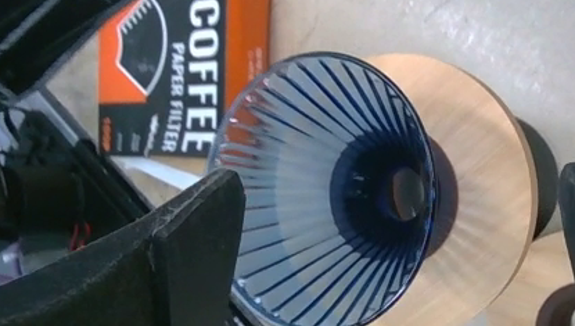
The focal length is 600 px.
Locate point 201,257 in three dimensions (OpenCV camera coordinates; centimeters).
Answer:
(-1.6, 1.8, 12.3)

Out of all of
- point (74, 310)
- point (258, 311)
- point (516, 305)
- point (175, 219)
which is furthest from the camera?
point (516, 305)

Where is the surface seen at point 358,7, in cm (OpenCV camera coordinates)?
(5.1, -11.1, 42.7)

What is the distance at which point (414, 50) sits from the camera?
400mm

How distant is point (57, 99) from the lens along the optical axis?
62.3 cm

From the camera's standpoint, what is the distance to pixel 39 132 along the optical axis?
2.026ft

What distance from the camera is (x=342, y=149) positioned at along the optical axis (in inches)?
10.04

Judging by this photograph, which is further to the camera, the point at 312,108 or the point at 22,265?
the point at 22,265

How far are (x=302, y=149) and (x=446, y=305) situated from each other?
86 mm

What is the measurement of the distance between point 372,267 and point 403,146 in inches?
2.04

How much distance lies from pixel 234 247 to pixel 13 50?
16.7 cm

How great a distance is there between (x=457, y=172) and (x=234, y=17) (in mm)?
247

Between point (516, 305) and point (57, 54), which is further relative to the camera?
point (516, 305)

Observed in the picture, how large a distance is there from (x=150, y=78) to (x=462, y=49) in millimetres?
231

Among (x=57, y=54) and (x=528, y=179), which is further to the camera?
(x=57, y=54)

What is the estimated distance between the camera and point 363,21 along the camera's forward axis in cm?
42.4

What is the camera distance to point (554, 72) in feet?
1.13

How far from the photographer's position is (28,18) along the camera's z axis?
0.845 ft

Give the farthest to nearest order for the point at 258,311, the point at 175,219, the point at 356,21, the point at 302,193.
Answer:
the point at 356,21
the point at 302,193
the point at 258,311
the point at 175,219

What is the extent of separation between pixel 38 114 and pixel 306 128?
1.481 feet

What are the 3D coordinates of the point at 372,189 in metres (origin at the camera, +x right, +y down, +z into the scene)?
(0.038, 0.012, 0.264)

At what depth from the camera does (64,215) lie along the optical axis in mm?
557

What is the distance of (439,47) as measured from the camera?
1.276ft
